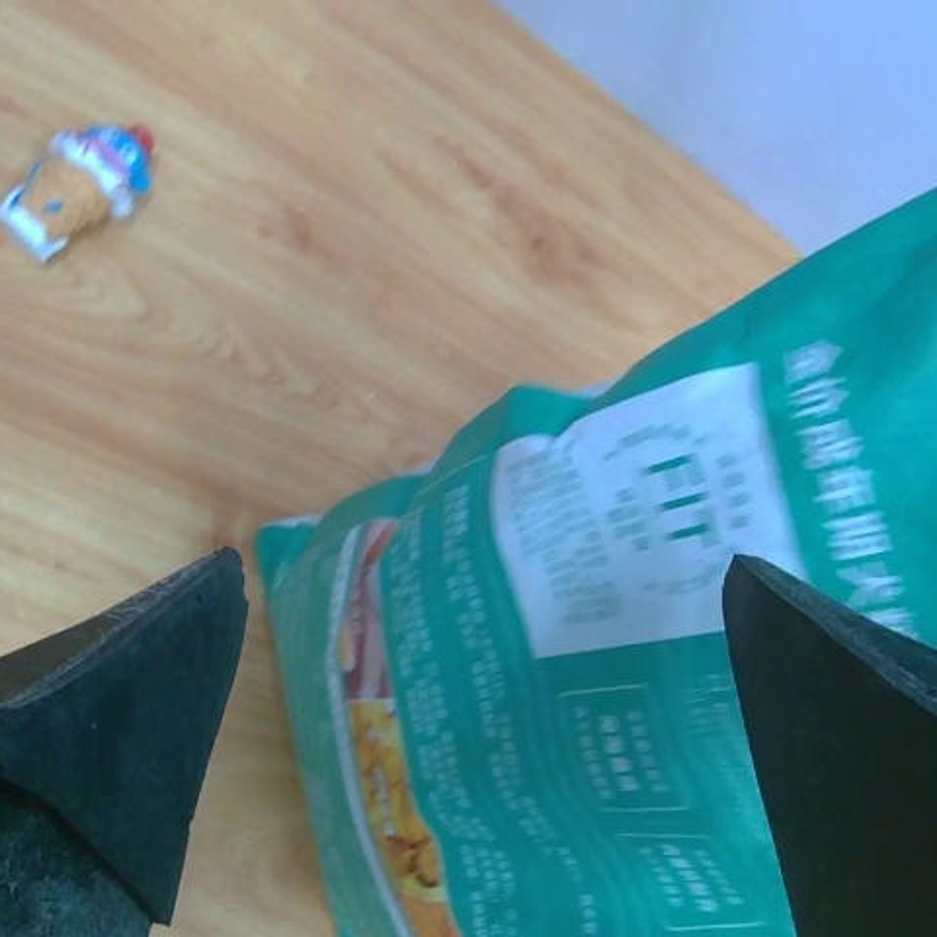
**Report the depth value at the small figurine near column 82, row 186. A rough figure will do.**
About 37cm

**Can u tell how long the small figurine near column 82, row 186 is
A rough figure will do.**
About 8cm

